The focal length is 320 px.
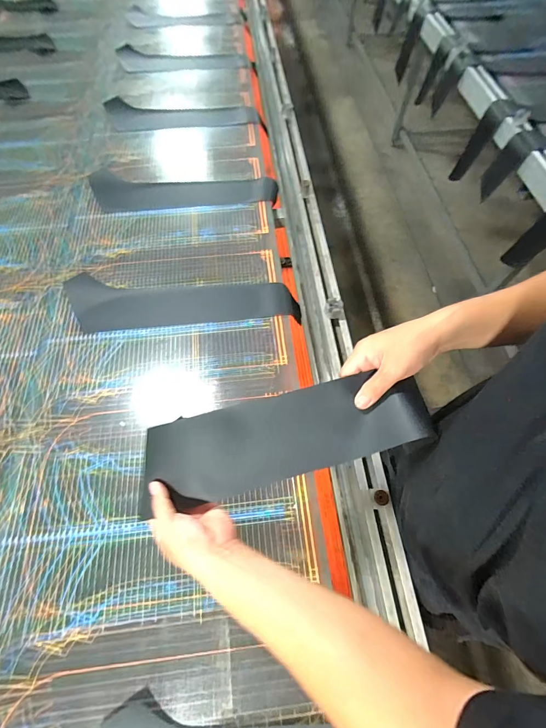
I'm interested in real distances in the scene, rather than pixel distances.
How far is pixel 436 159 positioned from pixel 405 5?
0.781 metres

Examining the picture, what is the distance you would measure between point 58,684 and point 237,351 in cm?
58.5

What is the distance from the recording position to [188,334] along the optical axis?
71.3 centimetres

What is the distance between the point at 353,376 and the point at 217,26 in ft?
5.748

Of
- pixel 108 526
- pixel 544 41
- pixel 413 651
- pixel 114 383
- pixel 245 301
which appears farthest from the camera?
pixel 544 41

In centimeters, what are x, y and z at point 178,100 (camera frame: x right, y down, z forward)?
(-34.5, -96.9, 117.8)

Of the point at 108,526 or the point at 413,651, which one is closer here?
the point at 413,651

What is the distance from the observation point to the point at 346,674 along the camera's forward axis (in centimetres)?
27.4

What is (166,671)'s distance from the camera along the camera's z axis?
46.6cm

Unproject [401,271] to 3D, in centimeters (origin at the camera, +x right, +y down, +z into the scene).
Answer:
(69.0, -49.6, 172.1)

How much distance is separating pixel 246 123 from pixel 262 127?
0.054 metres

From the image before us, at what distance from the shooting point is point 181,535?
1.195ft

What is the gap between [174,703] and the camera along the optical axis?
0.446m

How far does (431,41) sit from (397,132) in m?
0.713

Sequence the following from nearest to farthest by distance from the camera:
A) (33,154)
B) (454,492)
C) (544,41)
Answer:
(454,492) → (33,154) → (544,41)

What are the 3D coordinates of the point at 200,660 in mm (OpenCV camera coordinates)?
(-107, 436, 471)

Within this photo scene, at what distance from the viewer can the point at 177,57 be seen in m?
1.313

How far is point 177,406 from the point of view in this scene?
641 mm

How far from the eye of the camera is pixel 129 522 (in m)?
0.548

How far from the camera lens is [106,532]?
0.542m

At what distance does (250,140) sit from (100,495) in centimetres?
114.8

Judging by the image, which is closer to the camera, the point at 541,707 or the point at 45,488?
the point at 541,707

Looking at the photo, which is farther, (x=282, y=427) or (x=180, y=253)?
(x=180, y=253)
